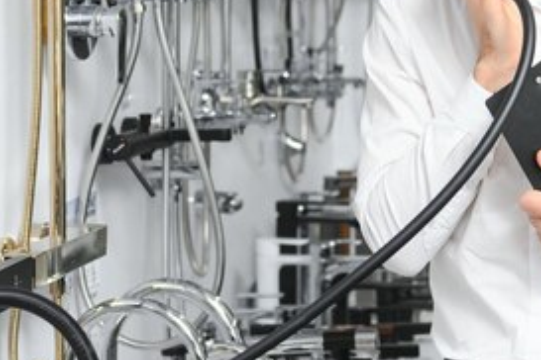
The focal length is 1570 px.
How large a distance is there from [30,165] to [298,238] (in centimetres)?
135

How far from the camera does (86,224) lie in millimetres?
2307

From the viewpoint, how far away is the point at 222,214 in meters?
3.14

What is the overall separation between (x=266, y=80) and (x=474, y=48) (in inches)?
67.5

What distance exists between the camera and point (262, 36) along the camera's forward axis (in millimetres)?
3543

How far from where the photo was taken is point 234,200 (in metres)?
3.05

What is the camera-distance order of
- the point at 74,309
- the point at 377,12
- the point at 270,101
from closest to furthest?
the point at 377,12
the point at 74,309
the point at 270,101

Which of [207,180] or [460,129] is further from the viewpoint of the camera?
[207,180]

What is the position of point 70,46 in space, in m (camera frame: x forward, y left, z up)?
(2.31, 0.29, 0.19)

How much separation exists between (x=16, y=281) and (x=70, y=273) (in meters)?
0.39

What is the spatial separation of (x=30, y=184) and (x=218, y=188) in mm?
1158

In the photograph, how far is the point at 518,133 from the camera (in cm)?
164

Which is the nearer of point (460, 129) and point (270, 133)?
point (460, 129)

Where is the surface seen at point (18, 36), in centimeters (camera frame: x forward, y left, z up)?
(218, 34, 20)

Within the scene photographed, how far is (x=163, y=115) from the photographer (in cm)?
272

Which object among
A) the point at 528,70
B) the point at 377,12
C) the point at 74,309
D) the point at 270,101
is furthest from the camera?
the point at 270,101

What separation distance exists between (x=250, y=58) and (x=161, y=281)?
56.0 inches

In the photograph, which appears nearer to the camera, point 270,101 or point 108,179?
point 108,179

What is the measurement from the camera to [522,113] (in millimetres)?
1647

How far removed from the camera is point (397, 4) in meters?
1.80

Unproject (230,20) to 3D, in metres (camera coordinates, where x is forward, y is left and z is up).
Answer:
(3.13, 0.08, 0.32)

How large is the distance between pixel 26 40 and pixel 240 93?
3.20ft

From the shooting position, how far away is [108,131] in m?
2.41
